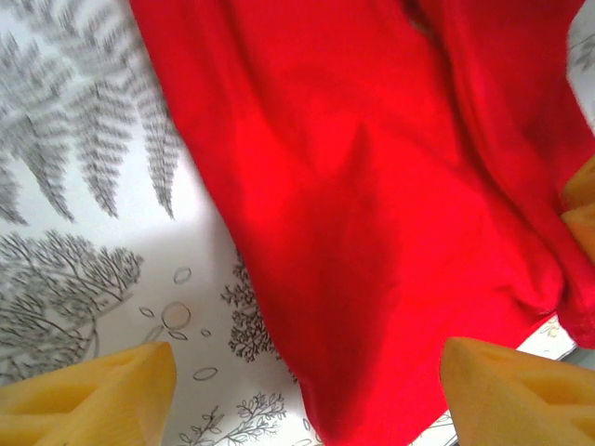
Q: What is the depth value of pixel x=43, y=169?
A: 11.3 centimetres.
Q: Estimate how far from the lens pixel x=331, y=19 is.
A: 14.5 centimetres.
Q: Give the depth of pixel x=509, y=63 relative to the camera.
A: 17.0 centimetres.
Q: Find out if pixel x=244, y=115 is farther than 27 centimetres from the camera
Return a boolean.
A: False
